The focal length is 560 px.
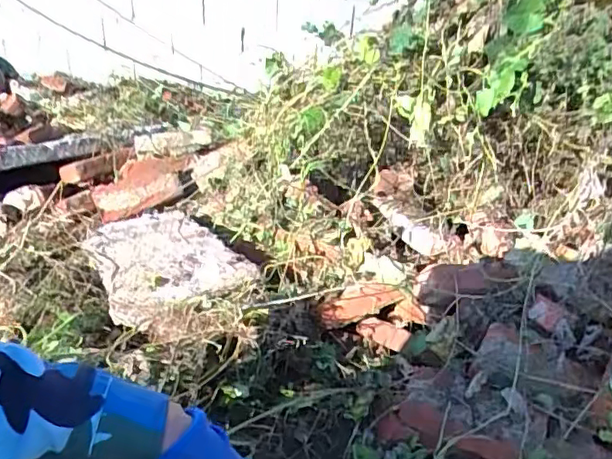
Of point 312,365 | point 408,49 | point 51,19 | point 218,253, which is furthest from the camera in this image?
point 51,19

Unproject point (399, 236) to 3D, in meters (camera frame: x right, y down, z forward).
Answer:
(0.222, 0.017, 1.344)

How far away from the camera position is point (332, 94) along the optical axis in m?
1.185

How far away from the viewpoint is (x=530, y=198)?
167.5cm

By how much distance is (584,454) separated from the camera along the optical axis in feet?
3.132

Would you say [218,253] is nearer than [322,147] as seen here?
Yes

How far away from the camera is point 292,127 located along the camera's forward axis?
1.215 meters

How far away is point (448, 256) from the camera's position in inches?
50.99

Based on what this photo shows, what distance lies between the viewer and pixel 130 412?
392 mm

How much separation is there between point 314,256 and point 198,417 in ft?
2.885

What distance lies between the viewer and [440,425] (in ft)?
3.238

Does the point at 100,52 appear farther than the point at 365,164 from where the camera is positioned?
Yes

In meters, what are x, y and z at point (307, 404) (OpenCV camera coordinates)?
(0.002, 0.319, 1.030)

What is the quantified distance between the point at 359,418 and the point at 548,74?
662mm

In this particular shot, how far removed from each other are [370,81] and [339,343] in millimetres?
547

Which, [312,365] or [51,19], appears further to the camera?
[51,19]

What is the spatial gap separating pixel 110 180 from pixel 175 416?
1.249m

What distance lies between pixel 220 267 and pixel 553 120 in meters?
0.705

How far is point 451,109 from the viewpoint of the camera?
91.4 cm

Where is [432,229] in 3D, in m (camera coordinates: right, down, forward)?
(0.286, -0.001, 1.275)

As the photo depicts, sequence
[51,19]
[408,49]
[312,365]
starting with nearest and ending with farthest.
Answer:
[408,49], [312,365], [51,19]

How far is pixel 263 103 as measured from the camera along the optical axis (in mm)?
1390

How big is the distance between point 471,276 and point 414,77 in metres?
0.402
